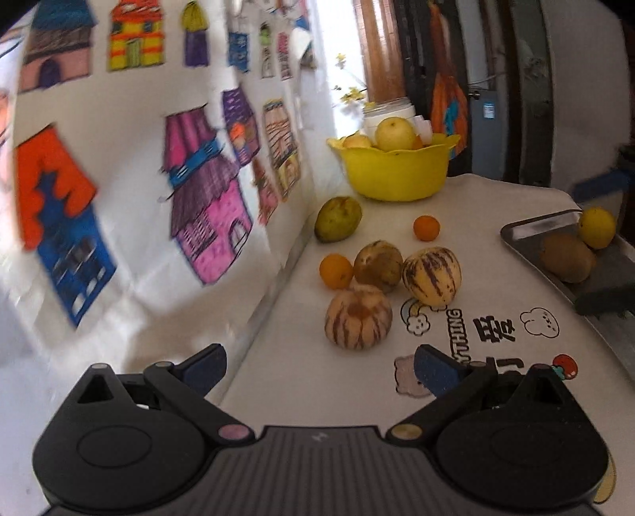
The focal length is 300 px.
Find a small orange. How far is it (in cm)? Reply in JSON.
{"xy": [336, 269], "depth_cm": 27.9}
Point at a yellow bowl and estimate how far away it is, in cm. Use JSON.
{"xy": [402, 176], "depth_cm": 39.8}
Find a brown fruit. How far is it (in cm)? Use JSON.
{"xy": [565, 255], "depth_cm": 22.2}
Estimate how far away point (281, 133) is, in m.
0.279
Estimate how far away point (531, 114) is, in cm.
157.2
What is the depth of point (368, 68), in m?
0.456
